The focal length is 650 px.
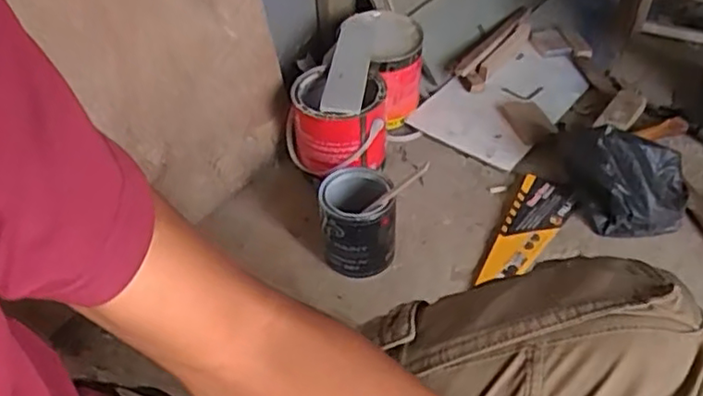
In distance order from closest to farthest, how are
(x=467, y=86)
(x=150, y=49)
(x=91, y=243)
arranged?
(x=91, y=243), (x=150, y=49), (x=467, y=86)

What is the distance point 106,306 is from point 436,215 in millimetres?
773

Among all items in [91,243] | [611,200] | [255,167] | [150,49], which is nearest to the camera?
[91,243]

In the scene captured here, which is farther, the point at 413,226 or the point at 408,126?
the point at 408,126

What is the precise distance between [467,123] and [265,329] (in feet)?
2.989

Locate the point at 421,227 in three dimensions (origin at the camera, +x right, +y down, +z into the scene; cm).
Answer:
(10.9, 4.5, 101.5)

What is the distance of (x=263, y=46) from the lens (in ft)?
3.428

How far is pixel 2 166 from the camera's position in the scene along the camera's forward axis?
24.2 centimetres

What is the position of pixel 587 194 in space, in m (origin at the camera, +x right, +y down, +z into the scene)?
(0.365, -0.005, 1.004)

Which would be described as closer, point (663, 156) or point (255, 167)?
point (663, 156)

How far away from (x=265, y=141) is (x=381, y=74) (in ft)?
0.744

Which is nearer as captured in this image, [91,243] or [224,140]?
[91,243]

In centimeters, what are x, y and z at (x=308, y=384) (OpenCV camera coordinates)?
(-2.2, 9.6, 33.5)

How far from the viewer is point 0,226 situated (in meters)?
0.245

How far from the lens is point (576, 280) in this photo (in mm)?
396

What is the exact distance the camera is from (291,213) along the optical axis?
1.069m

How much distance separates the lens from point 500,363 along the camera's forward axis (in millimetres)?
380

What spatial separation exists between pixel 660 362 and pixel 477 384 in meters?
0.101

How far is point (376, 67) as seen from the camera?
1.075 meters

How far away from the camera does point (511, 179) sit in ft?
3.605

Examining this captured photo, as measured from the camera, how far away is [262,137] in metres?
1.091

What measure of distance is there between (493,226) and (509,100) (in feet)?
1.060

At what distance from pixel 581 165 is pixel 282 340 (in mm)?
779
